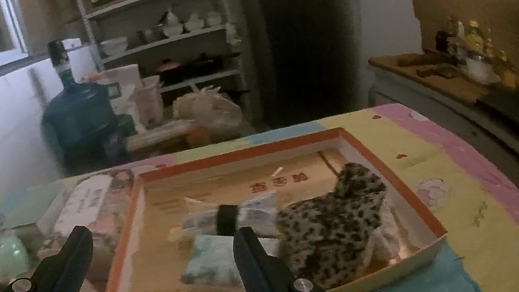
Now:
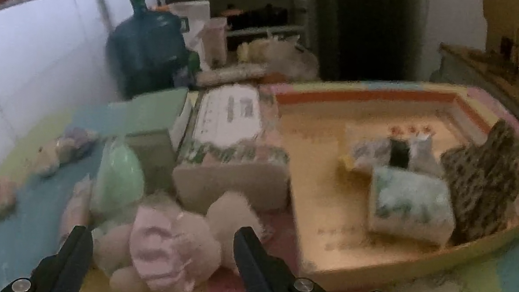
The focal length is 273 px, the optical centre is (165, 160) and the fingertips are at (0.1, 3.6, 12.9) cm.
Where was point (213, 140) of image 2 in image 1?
[61, 230]
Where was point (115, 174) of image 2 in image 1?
[5, 257]
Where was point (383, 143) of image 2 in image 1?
[209, 213]
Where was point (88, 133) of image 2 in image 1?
[7, 218]
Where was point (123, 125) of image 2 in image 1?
[14, 218]
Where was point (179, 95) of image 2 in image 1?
[56, 188]
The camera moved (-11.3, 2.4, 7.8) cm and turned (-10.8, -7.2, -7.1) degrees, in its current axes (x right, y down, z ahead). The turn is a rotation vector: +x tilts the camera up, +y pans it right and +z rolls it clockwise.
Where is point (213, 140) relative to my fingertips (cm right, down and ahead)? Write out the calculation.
Match in image 1: (61, 230)
Lens distortion: too large to triangulate
Depth by eye ≈ 20.2 cm
Right of the camera = (x − centre x) × depth ÷ focal length = (213 − 165) × 20.2 ÷ 273 = 3.6 cm
Down from the camera = (y − centre y) × depth ÷ focal length = (140 − 160) × 20.2 ÷ 273 = -1.5 cm
Offset = (right, down, depth) − fingertips = (3.6, -1.5, 20.2) − (0.1, 3.6, 12.9) = (3.5, -5.1, 7.3) cm
Would closing now pinch that exact spot? no
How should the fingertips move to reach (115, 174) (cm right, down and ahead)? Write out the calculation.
Match in image 1: (5, 257)
Lens distortion: too large to triangulate
Depth by eye ≈ 20.7 cm
Right of the camera = (x − centre x) × depth ÷ focal length = (115 − 165) × 20.7 ÷ 273 = -3.8 cm
Down from the camera = (y − centre y) × depth ÷ focal length = (174 − 160) × 20.7 ÷ 273 = 1.1 cm
Offset = (right, down, depth) − fingertips = (-3.8, 1.1, 20.7) − (0.1, 3.6, 12.9) = (-3.9, -2.5, 7.8) cm
Would closing now pinch that exact spot? no
